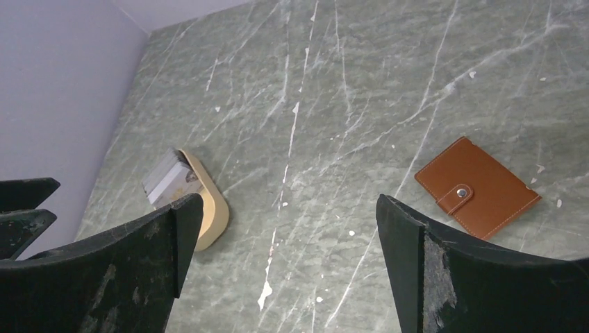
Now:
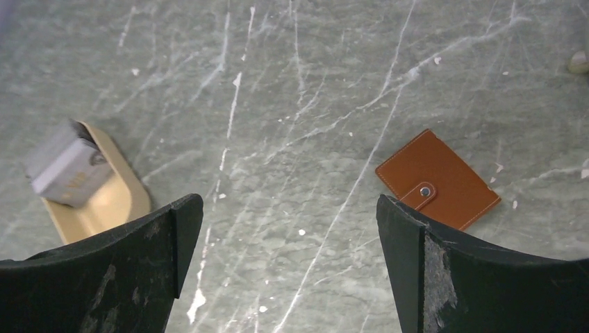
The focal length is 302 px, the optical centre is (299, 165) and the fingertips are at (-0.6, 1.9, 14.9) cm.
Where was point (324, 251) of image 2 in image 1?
[372, 249]
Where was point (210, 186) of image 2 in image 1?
[275, 197]
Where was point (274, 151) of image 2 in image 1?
[327, 165]
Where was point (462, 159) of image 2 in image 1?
[500, 162]
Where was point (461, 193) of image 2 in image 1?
[498, 193]
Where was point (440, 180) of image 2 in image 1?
[476, 182]
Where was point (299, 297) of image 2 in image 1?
[350, 290]
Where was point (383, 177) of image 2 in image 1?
[422, 182]
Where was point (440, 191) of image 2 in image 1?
[476, 192]
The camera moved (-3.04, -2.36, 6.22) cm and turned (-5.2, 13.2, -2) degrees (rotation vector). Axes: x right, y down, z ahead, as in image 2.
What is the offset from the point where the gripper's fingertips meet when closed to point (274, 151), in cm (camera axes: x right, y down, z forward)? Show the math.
Same point in image 1: (327, 165)
Lens distortion: small
Corrected for the turn = (327, 165) rotated by (5.2, -13.2, 2) degrees = (257, 137)
Parallax in x = 257 - 274 = -17 px
Pixels from centre = 257 - 299 = -42 px
Depth = (focal length * move right - pixels from centre * move ahead) / parallax = (302 * (-3.04) - (-42) * 6.22) / (-17) = (-918.08 - (-261.24)) / (-17) = -656.84 / (-17) = 38.6 cm
Right of the camera = (x - centre x) * depth / focal length = (274 - 299) * 38.6 / 302 = -3.2 cm
Down from the camera = (y - centre y) * depth / focal length = (151 - 165) * 38.6 / 302 = -1.8 cm
Offset = (right, down, depth) - fingertips = (-3.2, -1.8, 38.6) - (-0.6, 1.9, 14.9) = (-2.6, -3.7, 23.7) cm
Would the fingertips close on that exact spot? no
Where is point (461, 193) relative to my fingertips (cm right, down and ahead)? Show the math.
Same point in image 1: (498, 193)
Lens distortion: small
Corrected for the turn = (498, 193) rotated by (5.2, -13.2, 2) degrees = (409, 169)
Parallax in x = 409 - 461 = -52 px
Pixels from centre = 409 - 299 = 110 px
Depth = (focal length * move right - pixels from centre * move ahead) / parallax = (302 * (-3.04) - 110 * 6.22) / (-52) = (-918.08 - 684.2) / (-52) = -1602.28 / (-52) = 30.8 cm
Right of the camera: about 16.6 cm
Down from the camera: about 3.0 cm
Offset = (right, down, depth) - fingertips = (16.6, 3.0, 30.8) - (-0.6, 1.9, 14.9) = (17.2, 1.1, 15.9) cm
Would the fingertips close on that exact spot? no
